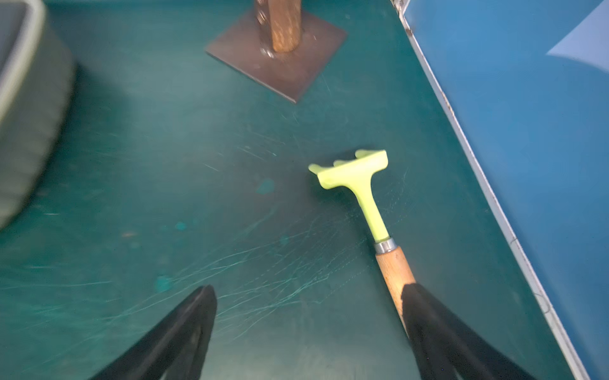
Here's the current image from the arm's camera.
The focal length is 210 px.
The square metal plate seen at (286, 73) closer than 13 cm to the fingertips? no
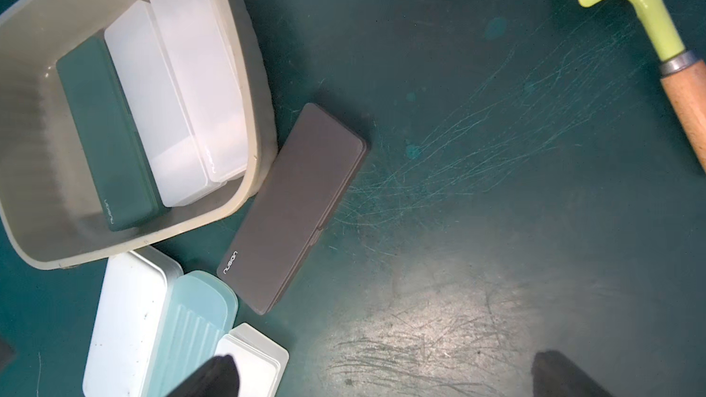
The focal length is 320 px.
The green case seen at (110, 138) closer than 27 cm to the fingertips? no
